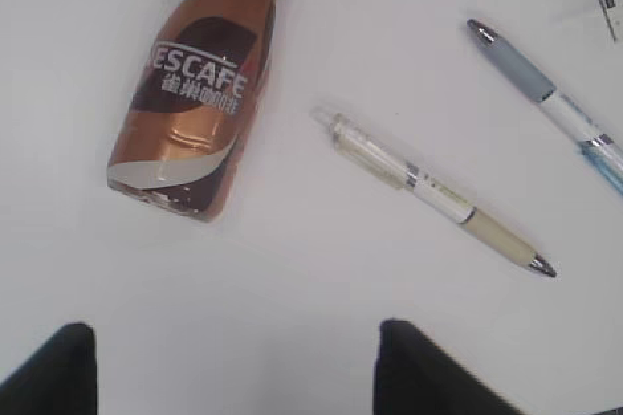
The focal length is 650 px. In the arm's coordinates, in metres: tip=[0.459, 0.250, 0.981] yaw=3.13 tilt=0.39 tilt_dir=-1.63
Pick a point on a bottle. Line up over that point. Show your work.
Bottle: pixel (188, 122)
Going straight down, the gripper lands at: (220, 265)
Gap right in the image ≈ -0.015 m
Gap up in the image ≈ 0.068 m
Image right, in the arm's axes = (cos(yaw), sin(yaw)) = (cos(3.13), sin(3.13)) = (-1.000, 0.012)
Image up, in the arm's axes = (-sin(yaw), cos(yaw)) = (-0.012, -1.000)
Move = gap right × image right + gap up × image up = -0.015 × (-1.000, 0.012) + 0.068 × (-0.012, -1.000) = (0.014, -0.068) m
New position = tip + move = (0.459, 0.250) + (0.014, -0.068) = (0.473, 0.182) m
Distance to move = √(0.014² + (-0.068)²) = 0.069 m
Lined up already (within 0.02 m)? 0.069 ≥ 0.02, so no
